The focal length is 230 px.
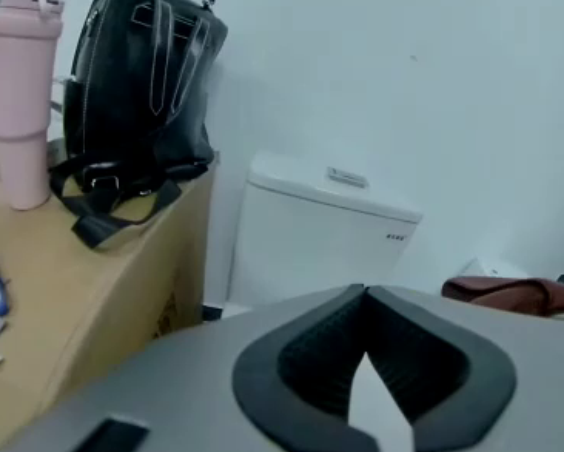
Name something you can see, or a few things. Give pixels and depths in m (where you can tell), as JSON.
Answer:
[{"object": "pink bottle", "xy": [23, 91]}, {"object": "cloth", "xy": [512, 292], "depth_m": 0.128}, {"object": "black bag", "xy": [151, 77]}]

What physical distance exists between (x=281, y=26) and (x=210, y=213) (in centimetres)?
50.3

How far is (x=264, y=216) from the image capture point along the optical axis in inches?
16.79

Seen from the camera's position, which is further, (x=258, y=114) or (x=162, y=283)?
(x=258, y=114)

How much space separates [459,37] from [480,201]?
55.6cm

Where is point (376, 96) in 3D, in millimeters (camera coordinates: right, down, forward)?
(218, -318, 478)

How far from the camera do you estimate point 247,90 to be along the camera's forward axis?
501 mm

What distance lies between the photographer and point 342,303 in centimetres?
9.5

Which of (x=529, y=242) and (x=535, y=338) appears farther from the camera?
(x=529, y=242)

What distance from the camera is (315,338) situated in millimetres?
83

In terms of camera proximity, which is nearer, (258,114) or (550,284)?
(550,284)

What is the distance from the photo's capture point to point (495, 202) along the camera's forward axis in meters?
0.61

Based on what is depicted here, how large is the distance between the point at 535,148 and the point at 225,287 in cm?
123.4

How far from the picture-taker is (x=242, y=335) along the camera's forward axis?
0.08 m

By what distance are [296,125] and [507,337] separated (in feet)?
1.84

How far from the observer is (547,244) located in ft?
2.40

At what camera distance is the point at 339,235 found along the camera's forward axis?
43.8 cm

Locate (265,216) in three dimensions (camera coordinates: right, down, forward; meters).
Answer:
(-0.029, -0.016, 0.426)
